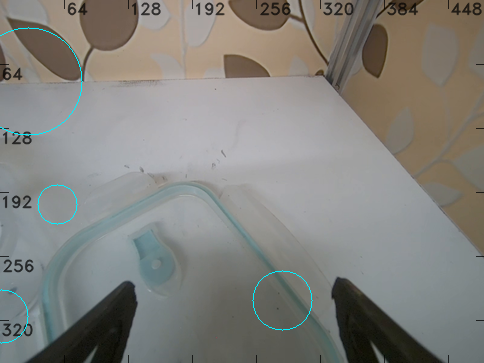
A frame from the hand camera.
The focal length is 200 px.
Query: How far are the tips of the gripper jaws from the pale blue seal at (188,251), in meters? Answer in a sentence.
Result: The pale blue seal at (188,251) is 0.099 m away.
